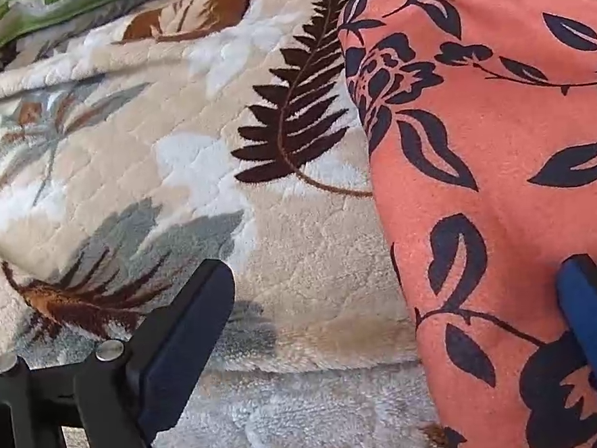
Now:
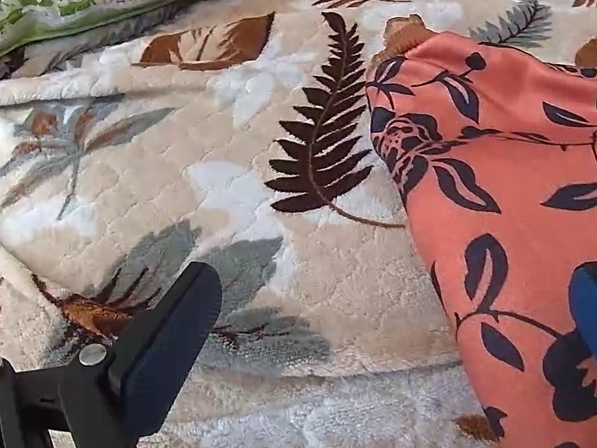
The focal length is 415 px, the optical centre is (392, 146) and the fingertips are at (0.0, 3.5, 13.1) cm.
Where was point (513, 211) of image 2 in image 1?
[496, 182]
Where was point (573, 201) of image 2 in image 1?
[572, 168]
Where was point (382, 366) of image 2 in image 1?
[335, 363]
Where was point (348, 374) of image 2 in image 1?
[297, 371]
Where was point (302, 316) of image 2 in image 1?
[256, 300]
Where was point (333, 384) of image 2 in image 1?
[284, 380]
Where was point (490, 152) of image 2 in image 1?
[470, 100]
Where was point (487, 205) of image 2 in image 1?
[460, 177]
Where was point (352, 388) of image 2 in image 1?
[304, 385]
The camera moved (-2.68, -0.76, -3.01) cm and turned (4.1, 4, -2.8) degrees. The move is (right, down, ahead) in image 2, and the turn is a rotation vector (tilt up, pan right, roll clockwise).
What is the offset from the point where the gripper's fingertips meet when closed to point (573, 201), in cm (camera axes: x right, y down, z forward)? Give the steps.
Match in image 1: (572, 168)
Lens distortion: too large to triangulate
Depth by eye ~ 15.5 cm
Right of the camera ~ 7.3 cm
Down from the camera ~ 2.2 cm
From the fingertips = (right, down, depth) - fingertips = (7.3, 2.2, 15.5) - (0.0, 3.5, 13.1) = (7.3, -1.3, 2.4) cm
Between the fingers? no
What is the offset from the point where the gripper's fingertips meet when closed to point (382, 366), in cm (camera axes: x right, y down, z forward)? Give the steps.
Match in image 1: (335, 363)
Lens distortion: large, but it has little effect on this depth
With the camera's turn undone = (335, 363) rotated by (-4.1, -4, 2.8) degrees = (290, 402)
Shift in x = 290 - 382 = -92 px
Pixels from centre = 290 - 392 = -102 px
Depth = (focal length * move right - pixels from centre * move ahead) / shift = (415 * (-2.68) - (-102) * (-3.01)) / (-92) = (-1112.2 - 307.02) / (-92) = -1419.22 / (-92) = 15.4 cm
Right of the camera ~ -0.4 cm
Down from the camera ~ 9.1 cm
From the fingertips = (right, down, depth) - fingertips = (-0.4, 9.1, 15.4) - (0.0, 3.5, 13.1) = (-0.4, 5.6, 2.3) cm
Between the fingers? no
